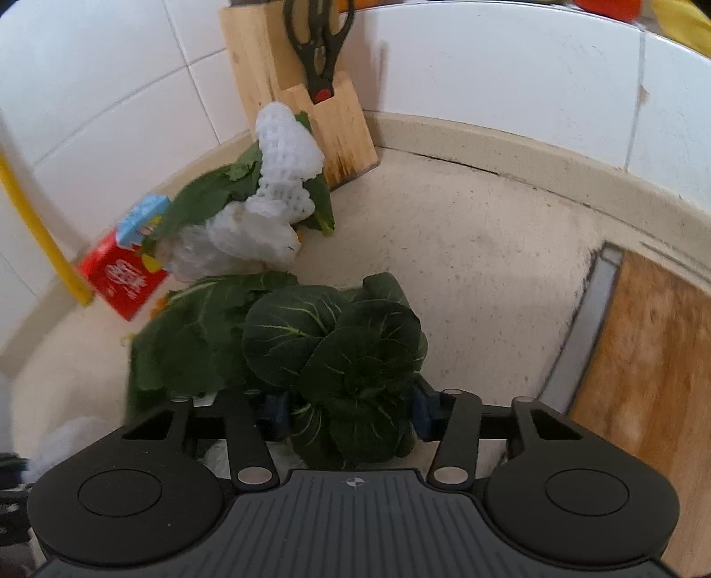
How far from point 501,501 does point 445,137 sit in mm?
330

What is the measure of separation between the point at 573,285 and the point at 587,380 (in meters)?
0.085

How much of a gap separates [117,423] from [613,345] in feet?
1.053

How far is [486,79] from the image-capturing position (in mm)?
238

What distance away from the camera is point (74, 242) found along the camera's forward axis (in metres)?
0.296

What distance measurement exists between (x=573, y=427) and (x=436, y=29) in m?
0.332

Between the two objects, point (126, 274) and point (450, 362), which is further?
point (126, 274)

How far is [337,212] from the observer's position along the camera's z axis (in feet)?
0.956

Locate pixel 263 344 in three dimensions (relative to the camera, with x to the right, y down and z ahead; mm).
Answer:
(-32, 14, 110)

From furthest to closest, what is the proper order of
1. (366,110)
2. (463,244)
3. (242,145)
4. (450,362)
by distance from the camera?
(242,145), (366,110), (463,244), (450,362)

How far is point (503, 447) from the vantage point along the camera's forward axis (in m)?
0.129

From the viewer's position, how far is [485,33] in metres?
0.202

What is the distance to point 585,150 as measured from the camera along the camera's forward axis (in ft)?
0.711

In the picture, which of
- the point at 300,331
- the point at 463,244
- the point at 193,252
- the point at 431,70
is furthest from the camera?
the point at 431,70

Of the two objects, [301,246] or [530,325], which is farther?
[301,246]

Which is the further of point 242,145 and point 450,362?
point 242,145

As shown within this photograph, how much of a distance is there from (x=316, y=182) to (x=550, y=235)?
18.6cm

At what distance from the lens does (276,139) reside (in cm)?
18.8

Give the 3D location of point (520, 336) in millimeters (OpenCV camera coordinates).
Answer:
(94, 19, 175)

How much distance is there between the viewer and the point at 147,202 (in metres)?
0.260

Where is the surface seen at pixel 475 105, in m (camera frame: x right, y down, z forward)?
(0.114, -0.192, 0.265)

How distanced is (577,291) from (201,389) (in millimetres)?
226

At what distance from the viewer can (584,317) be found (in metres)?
0.166
